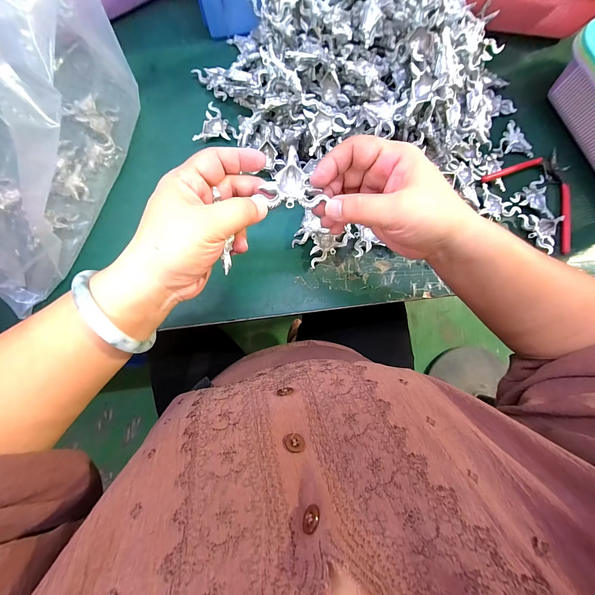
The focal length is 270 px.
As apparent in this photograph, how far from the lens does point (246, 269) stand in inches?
13.66

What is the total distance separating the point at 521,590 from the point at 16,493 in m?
0.267

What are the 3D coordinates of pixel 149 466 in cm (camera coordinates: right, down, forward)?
(-9.1, 10.4, 16.8)

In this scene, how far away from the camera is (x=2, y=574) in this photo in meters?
0.132

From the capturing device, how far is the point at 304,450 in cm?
17.9

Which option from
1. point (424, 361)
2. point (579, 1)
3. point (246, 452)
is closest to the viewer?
point (246, 452)

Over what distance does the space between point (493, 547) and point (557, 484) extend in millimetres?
59

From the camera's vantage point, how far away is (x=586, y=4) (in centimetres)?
35.8

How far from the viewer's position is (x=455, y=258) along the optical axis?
212 mm

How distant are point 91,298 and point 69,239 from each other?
216 mm

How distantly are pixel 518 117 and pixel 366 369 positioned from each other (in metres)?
0.440

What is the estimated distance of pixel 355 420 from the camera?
0.184 m

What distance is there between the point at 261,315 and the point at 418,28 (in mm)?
343

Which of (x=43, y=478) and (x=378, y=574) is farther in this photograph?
(x=43, y=478)

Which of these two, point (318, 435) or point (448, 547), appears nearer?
point (448, 547)

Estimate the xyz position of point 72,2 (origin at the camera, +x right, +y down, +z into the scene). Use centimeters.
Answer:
(-20.3, -26.7, 24.8)

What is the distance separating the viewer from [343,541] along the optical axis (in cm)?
12.8

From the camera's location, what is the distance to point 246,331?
1.009 metres

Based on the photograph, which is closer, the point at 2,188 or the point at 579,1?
the point at 2,188

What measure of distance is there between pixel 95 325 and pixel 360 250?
272mm

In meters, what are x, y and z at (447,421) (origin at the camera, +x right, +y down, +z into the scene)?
(0.101, 0.083, 0.183)

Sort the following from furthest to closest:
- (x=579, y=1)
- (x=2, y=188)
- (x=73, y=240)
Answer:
(x=579, y=1)
(x=73, y=240)
(x=2, y=188)

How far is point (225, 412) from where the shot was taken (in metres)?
0.194
